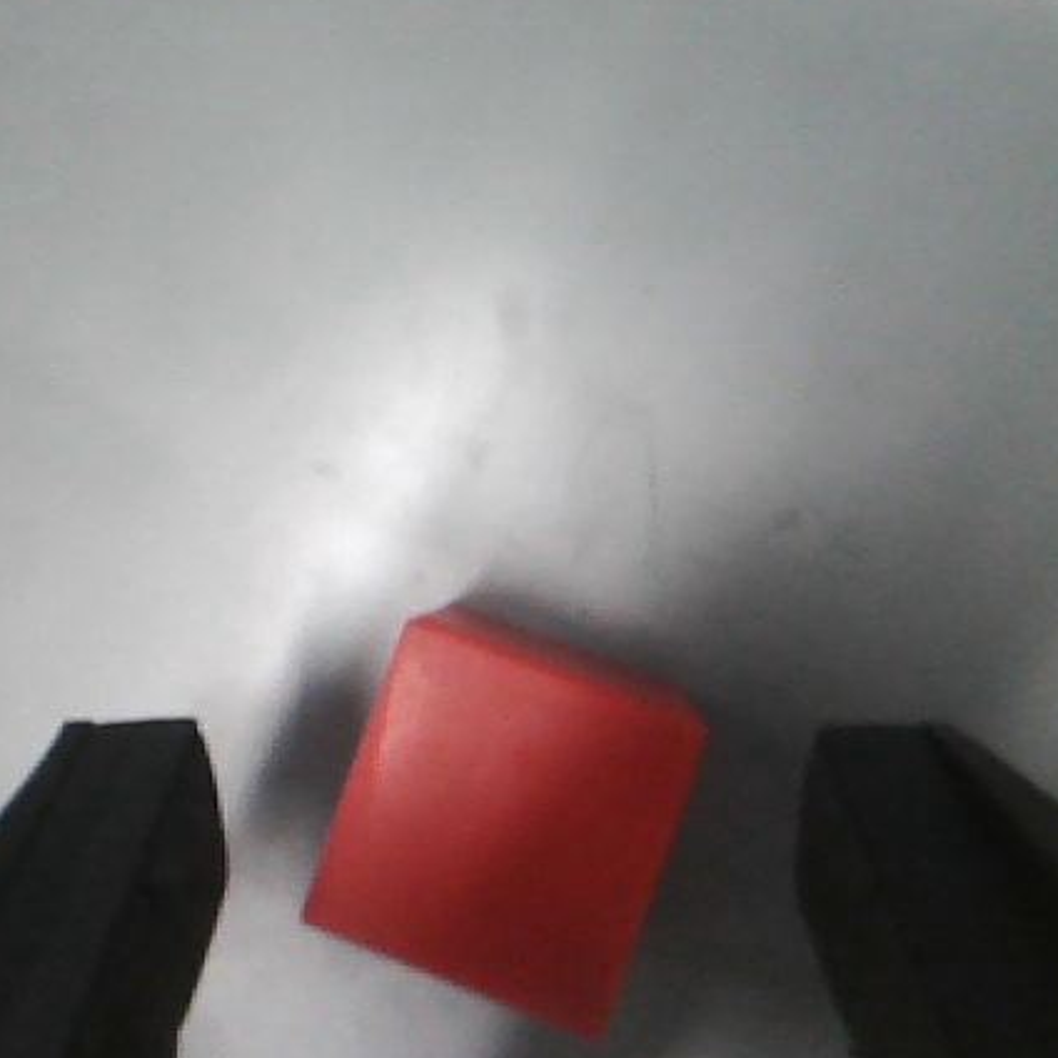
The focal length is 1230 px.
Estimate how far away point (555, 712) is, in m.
0.130
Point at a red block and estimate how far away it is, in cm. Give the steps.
Location: (520, 779)
Endpoints: (355, 759), (659, 872)
Size in pixels = sqrt((659 - 355)^2 + (872 - 759)^2) = 324 px
Physical size ≈ 3.4 cm
Distance from the camera = focal length * physical size / size in pixels = 1230 * 3.4 / 324 = 12.9 cm
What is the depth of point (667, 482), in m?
0.169
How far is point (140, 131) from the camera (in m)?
0.184
